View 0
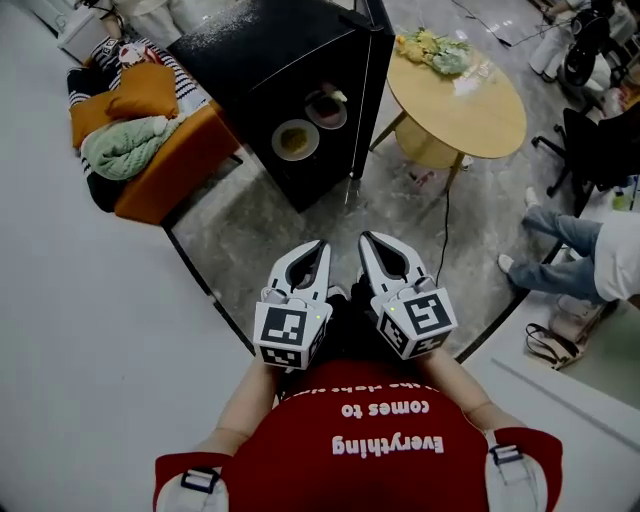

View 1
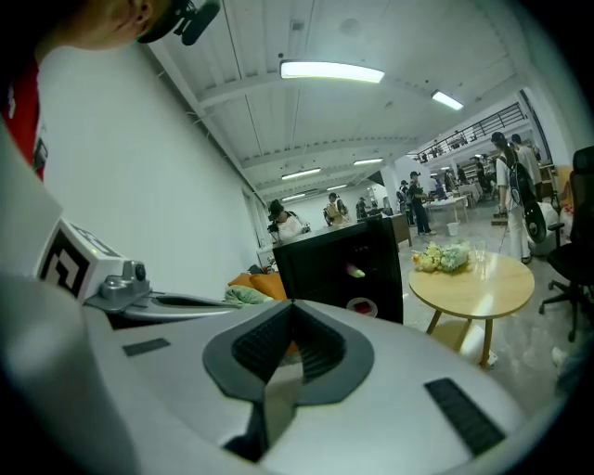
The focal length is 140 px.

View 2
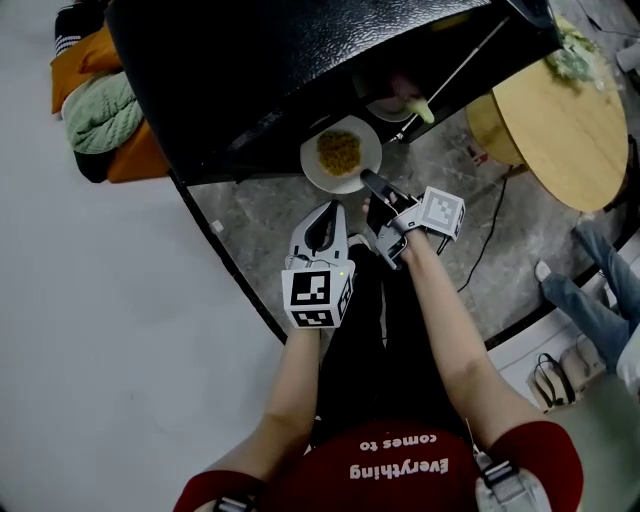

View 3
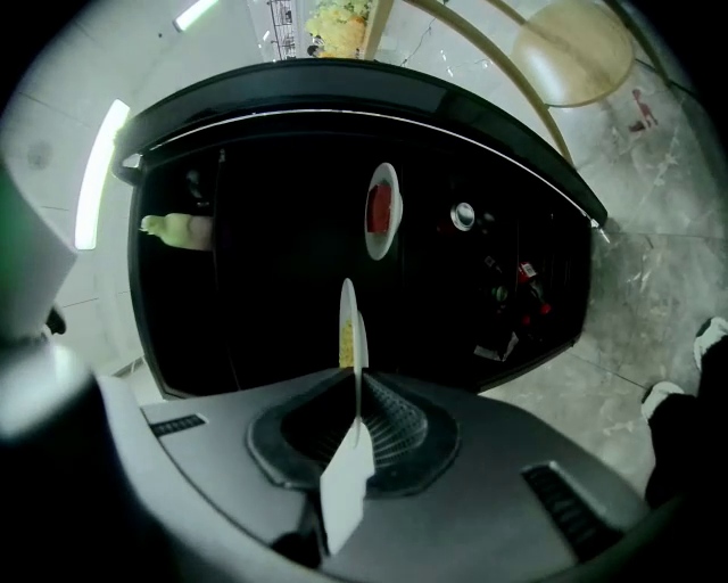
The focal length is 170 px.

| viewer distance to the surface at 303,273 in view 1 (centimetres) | 48 |
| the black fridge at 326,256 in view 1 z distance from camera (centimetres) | 50 |
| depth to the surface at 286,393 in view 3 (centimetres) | 7 |
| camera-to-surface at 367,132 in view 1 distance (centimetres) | 281 |
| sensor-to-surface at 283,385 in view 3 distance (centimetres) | 7 |
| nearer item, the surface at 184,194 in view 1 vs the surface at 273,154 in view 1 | surface at 184,194 in view 1 |
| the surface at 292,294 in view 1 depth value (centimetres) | 45 |
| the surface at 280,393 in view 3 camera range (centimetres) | 7 |
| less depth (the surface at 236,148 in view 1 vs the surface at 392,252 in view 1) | surface at 392,252 in view 1 |
